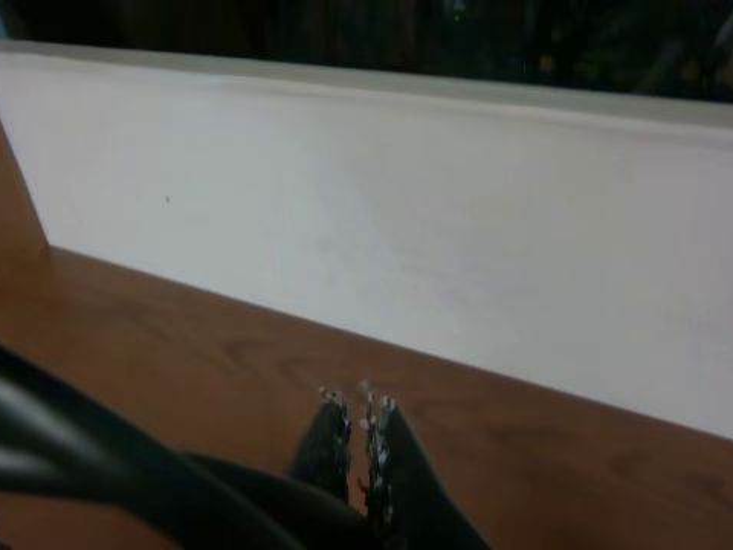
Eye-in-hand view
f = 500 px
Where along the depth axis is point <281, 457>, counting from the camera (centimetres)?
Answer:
It's 59.1 centimetres away.
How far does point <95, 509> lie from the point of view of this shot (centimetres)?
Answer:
Maybe 52.8 centimetres.
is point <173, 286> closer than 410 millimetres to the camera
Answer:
no
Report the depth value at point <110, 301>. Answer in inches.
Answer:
The depth is 32.8 inches.
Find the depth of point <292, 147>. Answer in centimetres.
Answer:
Roughly 65.0 centimetres from the viewpoint.
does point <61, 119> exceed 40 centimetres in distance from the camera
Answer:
yes
